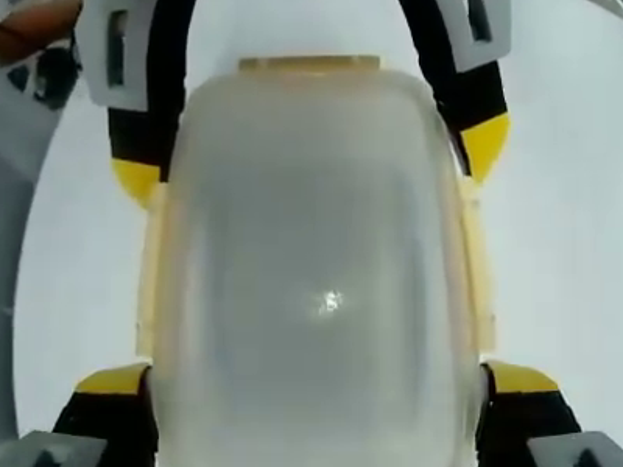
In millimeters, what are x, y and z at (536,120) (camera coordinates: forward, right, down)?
(204, 177, -86)

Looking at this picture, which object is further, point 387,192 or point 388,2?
point 388,2

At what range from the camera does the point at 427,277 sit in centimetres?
14.7

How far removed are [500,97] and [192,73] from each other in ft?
0.71

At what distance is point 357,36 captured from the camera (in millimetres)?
228

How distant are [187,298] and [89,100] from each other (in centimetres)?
21.0

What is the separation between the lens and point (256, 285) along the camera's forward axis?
14.8cm

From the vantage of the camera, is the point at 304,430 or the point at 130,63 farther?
the point at 304,430

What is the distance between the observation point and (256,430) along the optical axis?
0.409 ft

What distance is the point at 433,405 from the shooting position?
0.12 metres

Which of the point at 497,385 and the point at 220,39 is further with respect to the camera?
the point at 220,39

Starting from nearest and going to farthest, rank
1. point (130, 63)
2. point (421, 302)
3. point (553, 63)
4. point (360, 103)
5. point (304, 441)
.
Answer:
point (130, 63) → point (304, 441) → point (421, 302) → point (360, 103) → point (553, 63)

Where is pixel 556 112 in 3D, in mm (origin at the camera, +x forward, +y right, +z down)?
(207, 206, -98)

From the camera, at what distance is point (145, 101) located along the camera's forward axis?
0.284ft

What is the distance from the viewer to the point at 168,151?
0.11 meters

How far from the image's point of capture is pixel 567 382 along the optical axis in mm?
147

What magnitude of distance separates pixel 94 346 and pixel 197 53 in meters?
0.23

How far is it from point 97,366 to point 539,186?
0.31 meters

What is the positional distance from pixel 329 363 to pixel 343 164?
0.318ft

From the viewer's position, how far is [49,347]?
162mm

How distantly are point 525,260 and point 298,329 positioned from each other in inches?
5.60

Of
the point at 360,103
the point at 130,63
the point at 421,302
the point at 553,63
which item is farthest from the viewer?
the point at 553,63

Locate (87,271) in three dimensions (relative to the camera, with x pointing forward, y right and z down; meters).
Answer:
(0.177, -0.144, 0.027)
